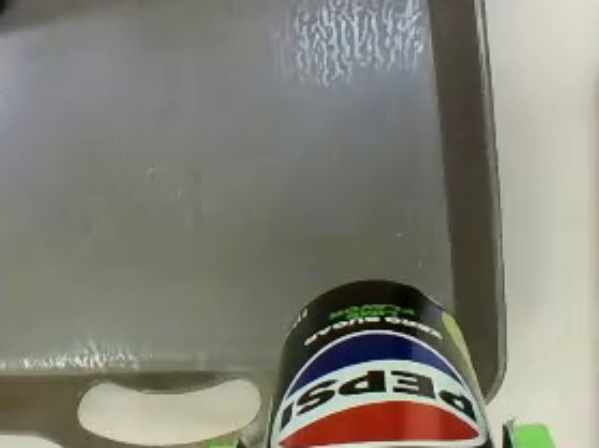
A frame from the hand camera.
Question: What distance separates the upright can near (x=372, y=414) from the camera? Reply in plain English.
Answer: Seen from the camera, the upright can near (x=372, y=414) lies at a depth of 13.9 centimetres.

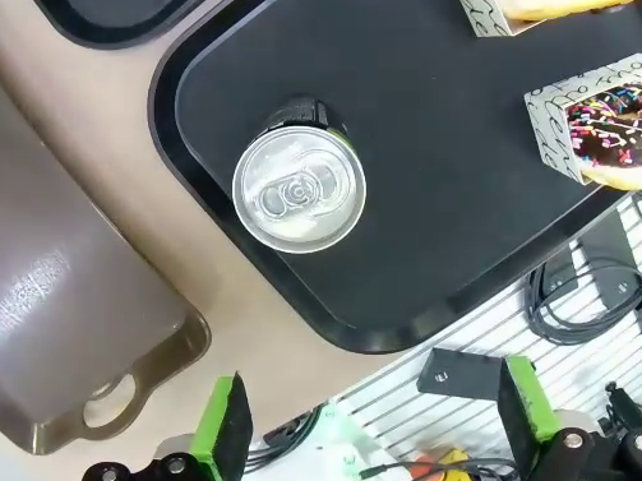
Question: What distance separates the point at (x=88, y=430) from the camera? Reply in plain English.
Answer: Seen from the camera, the point at (x=88, y=430) lies at a depth of 36.0 centimetres.

